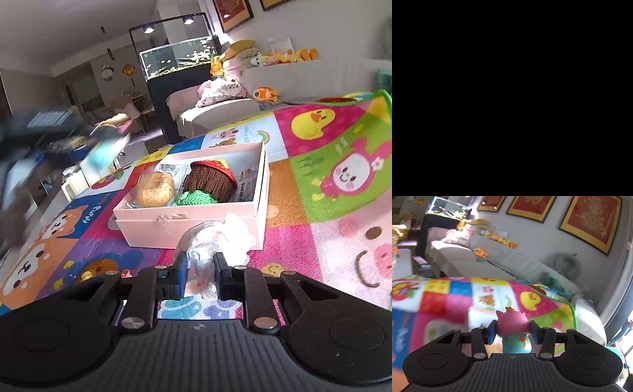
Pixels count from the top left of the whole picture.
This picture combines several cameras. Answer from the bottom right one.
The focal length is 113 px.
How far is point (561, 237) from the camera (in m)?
1.144
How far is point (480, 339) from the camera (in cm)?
7.8
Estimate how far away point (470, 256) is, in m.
1.245
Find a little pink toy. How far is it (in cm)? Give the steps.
Pixel: (512, 324)
Opposite edges: (496, 323), (529, 324)
Size in the image = √((529 − 496)² + (324 − 323)²) = 33 px
Physical size ≈ 3.9 cm
Depth = focal length × physical size / size in the image = 113 × 3.9 / 33 = 13.4 cm
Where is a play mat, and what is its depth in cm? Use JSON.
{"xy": [455, 292], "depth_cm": 37.4}
